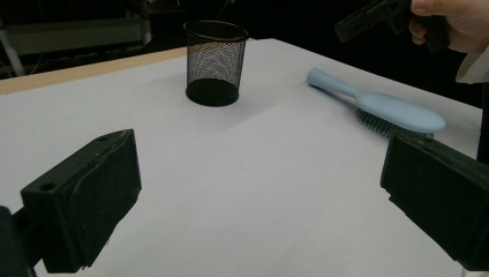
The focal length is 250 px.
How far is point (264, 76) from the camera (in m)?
0.480
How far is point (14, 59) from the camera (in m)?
1.262
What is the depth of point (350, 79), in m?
0.531
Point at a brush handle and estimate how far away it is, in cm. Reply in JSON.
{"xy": [320, 80], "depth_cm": 44.6}
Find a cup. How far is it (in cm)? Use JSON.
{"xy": [215, 40], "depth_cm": 30.5}
